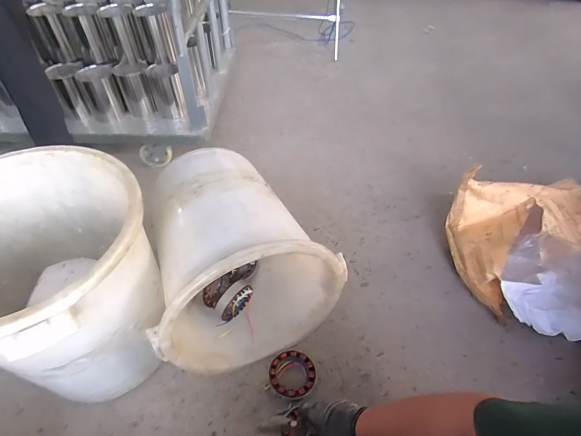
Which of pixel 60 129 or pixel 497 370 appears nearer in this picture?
pixel 497 370

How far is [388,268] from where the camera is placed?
1.129 m

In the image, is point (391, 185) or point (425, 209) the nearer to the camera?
point (425, 209)

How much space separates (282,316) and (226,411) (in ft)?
0.873

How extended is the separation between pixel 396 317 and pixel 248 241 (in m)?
0.599

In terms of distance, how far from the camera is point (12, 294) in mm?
823

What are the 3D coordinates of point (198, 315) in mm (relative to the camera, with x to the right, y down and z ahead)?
(-236, 249, 929)

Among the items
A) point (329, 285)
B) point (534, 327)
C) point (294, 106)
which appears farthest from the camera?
point (294, 106)

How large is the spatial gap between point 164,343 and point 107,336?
0.116 meters

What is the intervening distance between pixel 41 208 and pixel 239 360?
58.3 centimetres

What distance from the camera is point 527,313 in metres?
1.003

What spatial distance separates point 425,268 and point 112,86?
122.6 centimetres

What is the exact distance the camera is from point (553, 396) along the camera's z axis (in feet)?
2.837

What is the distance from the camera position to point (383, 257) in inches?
45.69

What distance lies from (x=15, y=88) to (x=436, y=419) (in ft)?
4.288

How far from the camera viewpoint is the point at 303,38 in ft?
7.410

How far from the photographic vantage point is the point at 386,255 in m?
1.166

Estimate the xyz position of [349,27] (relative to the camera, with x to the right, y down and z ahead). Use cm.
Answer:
(40.6, -130.8, 249.1)

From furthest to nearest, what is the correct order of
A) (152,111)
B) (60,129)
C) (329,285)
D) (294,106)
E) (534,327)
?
(294,106), (152,111), (60,129), (534,327), (329,285)

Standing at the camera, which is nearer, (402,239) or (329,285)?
(329,285)

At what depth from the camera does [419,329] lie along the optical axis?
3.466ft

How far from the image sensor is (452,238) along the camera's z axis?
1.135m

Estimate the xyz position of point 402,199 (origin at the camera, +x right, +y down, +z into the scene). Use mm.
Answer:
(440, -73, 1427)
